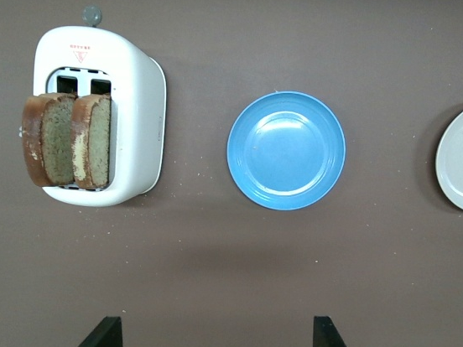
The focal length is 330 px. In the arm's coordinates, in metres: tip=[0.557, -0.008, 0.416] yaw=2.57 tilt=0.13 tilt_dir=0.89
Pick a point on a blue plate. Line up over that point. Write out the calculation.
Blue plate: at (286, 149)
Going straight down, the gripper lands at: (237, 185)
Error right in the picture ≈ 0.086 m
Error up in the picture ≈ 0.062 m
Picture right, in the arm's axes = (cos(yaw), sin(yaw)) = (cos(2.57), sin(2.57)) = (-0.841, 0.541)
Picture up, in the arm's axes = (-sin(yaw), cos(yaw)) = (-0.541, -0.841)
Move = error right × picture right + error up × picture up = 0.086 × (-0.841, 0.541) + 0.062 × (-0.541, -0.841) = (-0.106, -0.006) m
Goal = tip + move = (0.557, -0.008) + (-0.106, -0.006) = (0.451, -0.014) m
Length of the move = √((-0.106)² + (-0.006)²) = 0.106 m
Lined up to begin with (within 0.02 m)? 0.106 ≥ 0.02, so no
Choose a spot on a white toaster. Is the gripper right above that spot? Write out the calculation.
White toaster: at (140, 96)
Going straight down, the gripper lands at: (237, 185)
Error right in the picture ≈ -0.117 m
Error up in the picture ≈ 0.141 m
Picture right, in the arm's axes = (cos(yaw), sin(yaw)) = (cos(2.57), sin(2.57)) = (-0.841, 0.541)
Picture up, in the arm's axes = (-sin(yaw), cos(yaw)) = (-0.541, -0.841)
Move = error right × picture right + error up × picture up = -0.117 × (-0.841, 0.541) + 0.141 × (-0.541, -0.841) = (0.022, -0.182) m
Goal = tip + move = (0.557, -0.008) + (0.022, -0.182) = (0.579, -0.190) m
Length of the move = √(0.022² + (-0.182)²) = 0.183 m
Lined up (within 0.02 m)? 0.183 ≥ 0.02, so no
